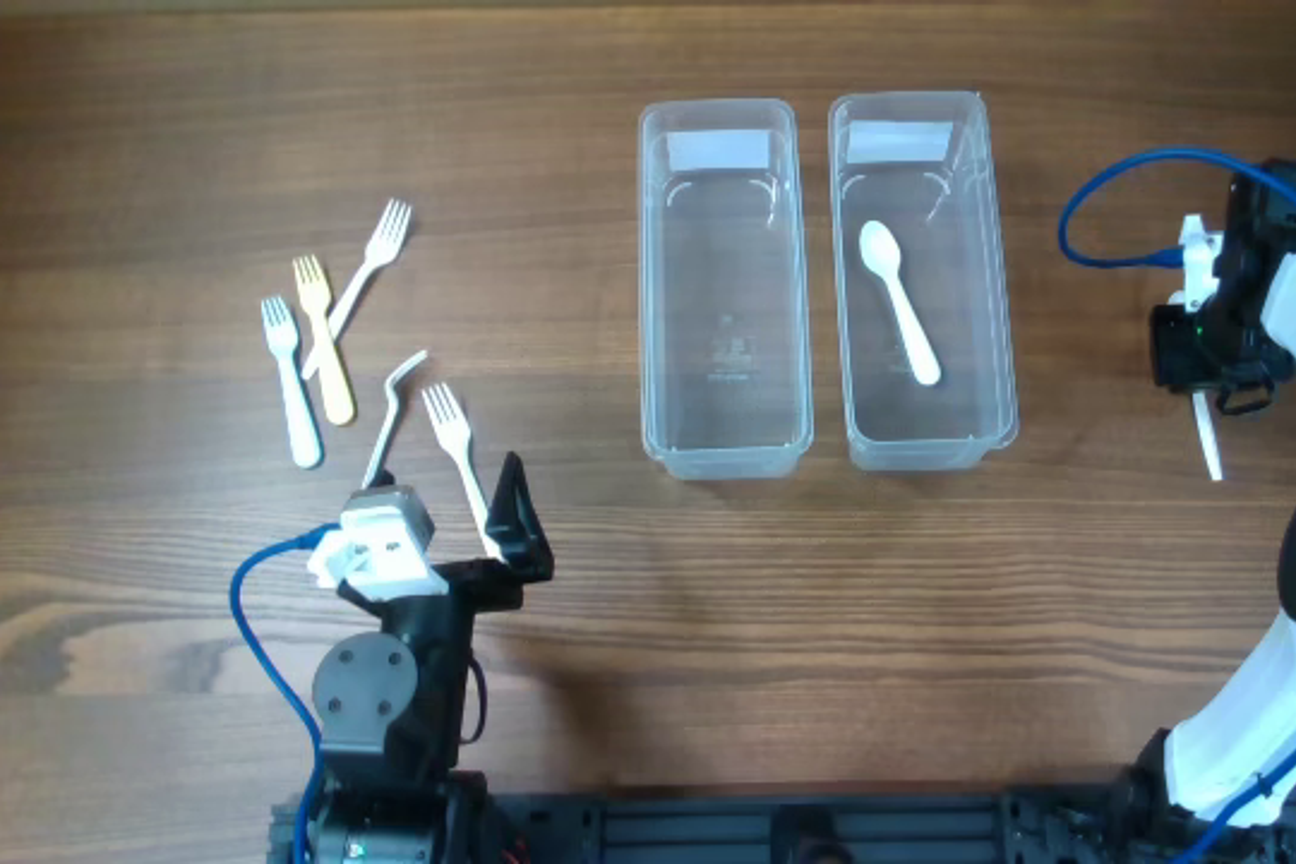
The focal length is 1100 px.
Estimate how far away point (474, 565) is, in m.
0.69
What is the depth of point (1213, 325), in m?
0.79
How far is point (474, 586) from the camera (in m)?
0.70
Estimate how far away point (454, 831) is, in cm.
63.8
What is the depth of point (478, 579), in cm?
69.1
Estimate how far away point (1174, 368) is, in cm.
85.5
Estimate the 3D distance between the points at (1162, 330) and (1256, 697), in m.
0.35
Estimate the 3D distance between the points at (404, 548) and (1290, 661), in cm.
51.9
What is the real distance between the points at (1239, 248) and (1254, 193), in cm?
9.6
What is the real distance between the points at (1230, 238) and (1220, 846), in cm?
41.1
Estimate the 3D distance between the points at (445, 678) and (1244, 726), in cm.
46.6
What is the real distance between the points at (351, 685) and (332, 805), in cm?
9.5
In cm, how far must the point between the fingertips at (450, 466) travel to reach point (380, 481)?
4.9
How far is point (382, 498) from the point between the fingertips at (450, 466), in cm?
5.3
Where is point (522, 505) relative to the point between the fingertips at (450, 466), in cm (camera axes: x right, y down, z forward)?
5.4, 2.6, -1.7
